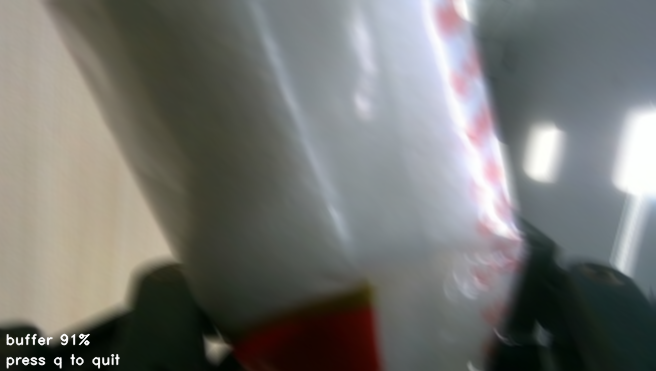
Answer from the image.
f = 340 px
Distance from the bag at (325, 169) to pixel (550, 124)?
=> Roughly 215.8 centimeters
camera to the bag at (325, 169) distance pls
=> Roughly 5.5 centimeters
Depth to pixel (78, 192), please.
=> Roughly 18.7 centimeters
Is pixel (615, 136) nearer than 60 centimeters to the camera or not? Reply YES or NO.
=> NO
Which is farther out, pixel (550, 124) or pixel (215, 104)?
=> Pixel (550, 124)
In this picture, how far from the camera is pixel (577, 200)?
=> Roughly 165.5 centimeters
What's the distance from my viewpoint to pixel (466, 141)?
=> Roughly 6.2 centimeters
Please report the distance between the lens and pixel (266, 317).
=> Roughly 6.3 centimeters
